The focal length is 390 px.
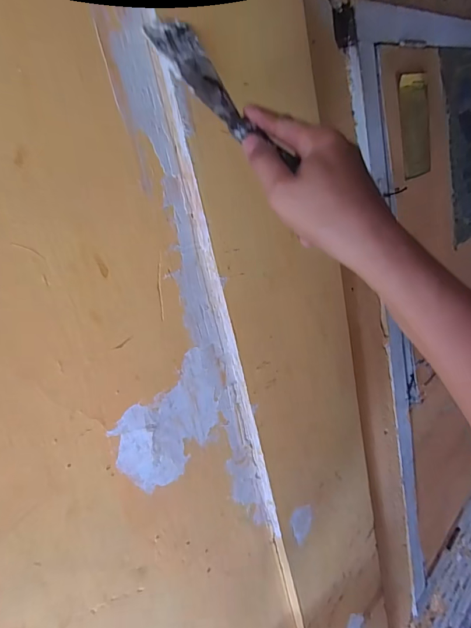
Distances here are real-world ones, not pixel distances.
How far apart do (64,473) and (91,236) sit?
0.20m

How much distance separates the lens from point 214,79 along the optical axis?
0.34 metres

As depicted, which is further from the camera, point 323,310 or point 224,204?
point 323,310

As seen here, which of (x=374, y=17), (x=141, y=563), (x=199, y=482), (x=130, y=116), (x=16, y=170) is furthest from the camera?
(x=374, y=17)

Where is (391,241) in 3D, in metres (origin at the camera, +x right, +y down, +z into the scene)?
(0.098, -0.046, 0.249)

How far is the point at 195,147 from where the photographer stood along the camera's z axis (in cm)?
37.4

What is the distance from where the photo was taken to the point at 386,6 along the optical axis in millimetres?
627

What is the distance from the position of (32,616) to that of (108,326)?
25.1cm

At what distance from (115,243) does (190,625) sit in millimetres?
432

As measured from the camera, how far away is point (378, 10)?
0.61 metres

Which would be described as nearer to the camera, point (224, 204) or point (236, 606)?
point (224, 204)

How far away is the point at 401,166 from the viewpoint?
2.252ft

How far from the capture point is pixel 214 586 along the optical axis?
0.47 m

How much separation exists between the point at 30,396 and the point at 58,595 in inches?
7.29

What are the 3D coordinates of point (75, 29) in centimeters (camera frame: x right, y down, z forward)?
(-12.5, -22.2, 30.8)

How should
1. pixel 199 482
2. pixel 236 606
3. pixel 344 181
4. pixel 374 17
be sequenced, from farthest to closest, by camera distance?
pixel 374 17 → pixel 236 606 → pixel 199 482 → pixel 344 181

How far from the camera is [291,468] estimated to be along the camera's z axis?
0.52 metres

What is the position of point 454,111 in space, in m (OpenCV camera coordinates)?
(0.462, -0.426, 0.830)

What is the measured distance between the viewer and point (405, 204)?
2.302ft

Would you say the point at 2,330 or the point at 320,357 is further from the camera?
the point at 320,357

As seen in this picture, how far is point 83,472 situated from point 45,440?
4.8 centimetres

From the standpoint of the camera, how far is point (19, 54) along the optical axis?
28.6cm

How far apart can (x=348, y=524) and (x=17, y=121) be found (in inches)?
26.73
